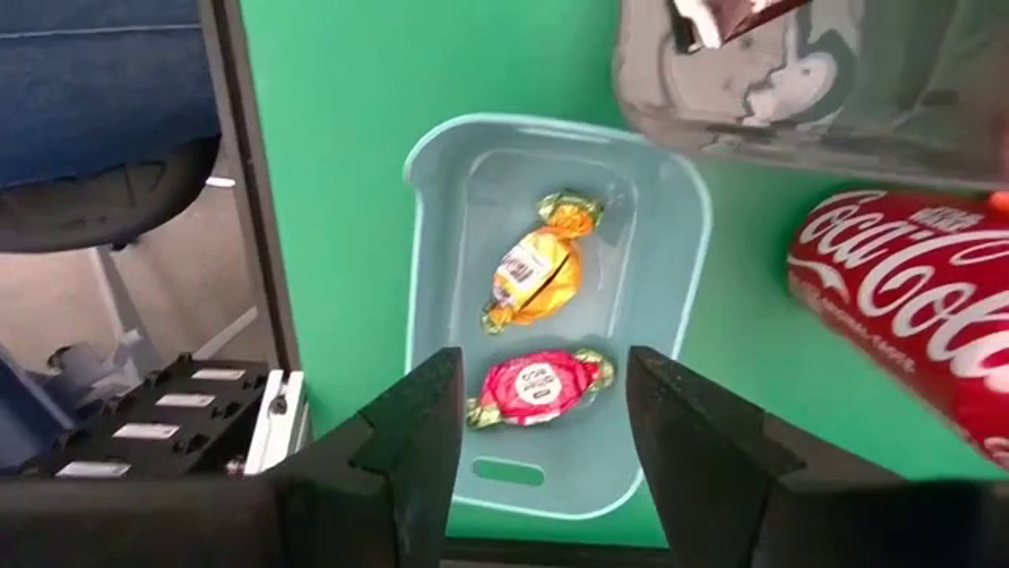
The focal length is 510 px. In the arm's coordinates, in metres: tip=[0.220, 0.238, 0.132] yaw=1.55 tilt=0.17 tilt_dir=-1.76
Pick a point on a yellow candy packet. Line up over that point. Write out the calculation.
Yellow candy packet: at (538, 275)
Going straight down, the gripper lands at: (572, 235)
Error right in the image ≈ -0.015 m
Error up in the image ≈ -0.017 m
Image right, in the arm's axes = (cos(yaw), sin(yaw)) = (cos(1.55), sin(1.55)) = (0.021, 1.000)
Image up, in the arm's axes = (-sin(yaw), cos(yaw)) = (-1.000, 0.021)
Move = error right * image right + error up * image up = -0.015 * (0.021, 1.000) + (-0.017) * (-1.000, 0.021) = (0.017, -0.015) m
Goal = tip + move = (0.220, 0.238) + (0.017, -0.015) = (0.237, 0.223) m
Length of the move = sqrt(0.017^2 + (-0.015)^2) = 0.023 m
Already lined up (within 0.02 m)? 0.023 >= 0.02, so no
